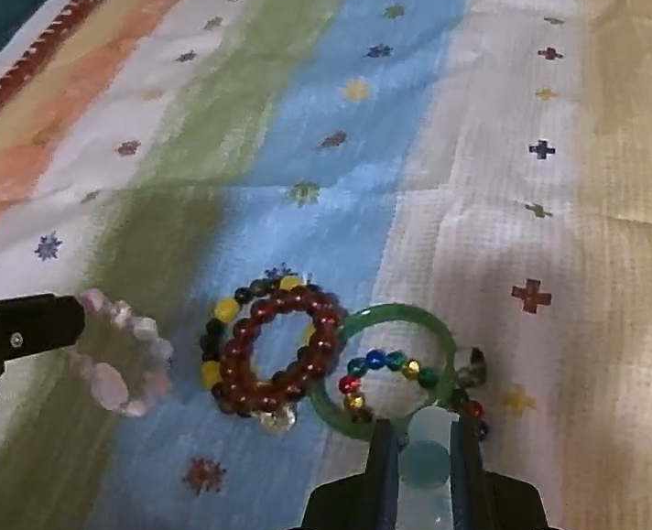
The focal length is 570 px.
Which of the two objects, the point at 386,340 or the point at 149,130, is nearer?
the point at 386,340

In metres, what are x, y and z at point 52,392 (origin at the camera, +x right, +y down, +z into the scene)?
(-0.166, 0.071, 0.303)

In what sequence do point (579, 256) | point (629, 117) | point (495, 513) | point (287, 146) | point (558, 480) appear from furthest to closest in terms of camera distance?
1. point (287, 146)
2. point (629, 117)
3. point (579, 256)
4. point (558, 480)
5. point (495, 513)

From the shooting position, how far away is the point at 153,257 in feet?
1.145

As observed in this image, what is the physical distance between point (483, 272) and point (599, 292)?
0.060 meters

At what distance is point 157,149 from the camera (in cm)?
42.3

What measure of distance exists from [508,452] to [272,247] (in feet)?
0.580

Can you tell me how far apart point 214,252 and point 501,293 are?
0.171m

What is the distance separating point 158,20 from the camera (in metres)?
0.580

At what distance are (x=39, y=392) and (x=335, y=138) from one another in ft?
0.819

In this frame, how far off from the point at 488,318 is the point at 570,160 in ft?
0.404

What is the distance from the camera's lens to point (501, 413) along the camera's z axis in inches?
9.05

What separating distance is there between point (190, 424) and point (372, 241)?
0.138 m

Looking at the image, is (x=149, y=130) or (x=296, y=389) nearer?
(x=296, y=389)

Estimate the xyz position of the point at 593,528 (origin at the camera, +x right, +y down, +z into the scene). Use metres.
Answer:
(0.104, 0.106, 0.188)

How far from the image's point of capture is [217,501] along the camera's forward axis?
0.799 feet

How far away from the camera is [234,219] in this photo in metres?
0.349

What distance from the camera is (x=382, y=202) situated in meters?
0.325

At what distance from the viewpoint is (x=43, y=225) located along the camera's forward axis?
15.64 inches

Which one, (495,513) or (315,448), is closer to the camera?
(495,513)

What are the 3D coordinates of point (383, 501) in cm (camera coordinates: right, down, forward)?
(0.9, 3.9, 8.8)

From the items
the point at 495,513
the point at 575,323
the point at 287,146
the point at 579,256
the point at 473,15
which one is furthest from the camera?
the point at 473,15

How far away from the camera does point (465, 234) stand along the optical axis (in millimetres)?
294
